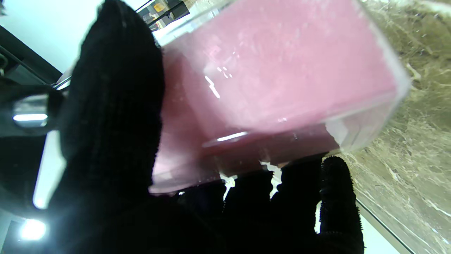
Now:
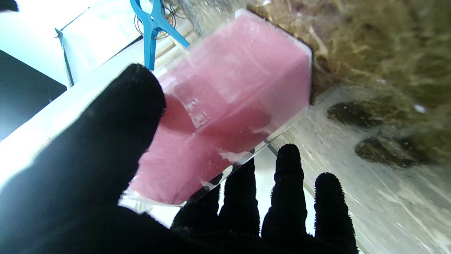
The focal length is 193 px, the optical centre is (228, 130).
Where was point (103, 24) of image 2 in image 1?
hidden
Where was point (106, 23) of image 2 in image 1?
hidden
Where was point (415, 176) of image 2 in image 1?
out of view
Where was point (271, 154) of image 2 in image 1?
hidden
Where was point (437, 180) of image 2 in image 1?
out of view
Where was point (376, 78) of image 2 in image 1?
out of view
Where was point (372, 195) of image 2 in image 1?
out of view
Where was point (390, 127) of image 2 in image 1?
out of view
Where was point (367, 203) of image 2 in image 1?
out of view
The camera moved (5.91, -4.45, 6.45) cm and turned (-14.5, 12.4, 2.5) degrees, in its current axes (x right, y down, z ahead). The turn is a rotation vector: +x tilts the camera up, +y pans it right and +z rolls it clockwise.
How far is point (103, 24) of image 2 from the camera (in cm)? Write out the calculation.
Match in image 1: hidden, so can't triangulate
Depth: about 239.2 cm
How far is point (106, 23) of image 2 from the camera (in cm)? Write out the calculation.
Match in image 1: hidden, so can't triangulate
Depth: about 239.0 cm
